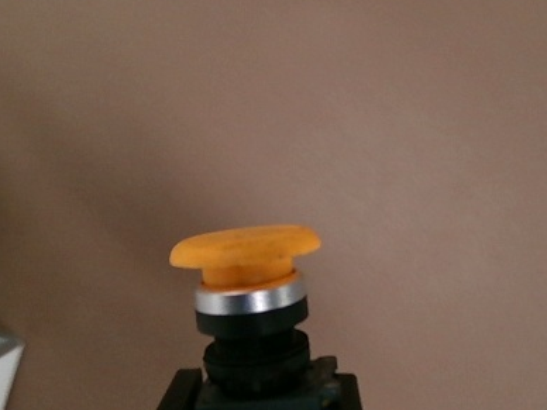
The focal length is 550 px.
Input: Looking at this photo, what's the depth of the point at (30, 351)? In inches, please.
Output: Along the camera's viewing axis, the point at (30, 351) is 18.1in out.
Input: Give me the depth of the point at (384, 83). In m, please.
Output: The point at (384, 83) lies at roughly 0.437m from the camera.
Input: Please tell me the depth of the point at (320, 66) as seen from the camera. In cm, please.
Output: The point at (320, 66) appears at a camera distance of 43.9cm.
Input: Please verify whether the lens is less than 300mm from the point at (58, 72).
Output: Nope.
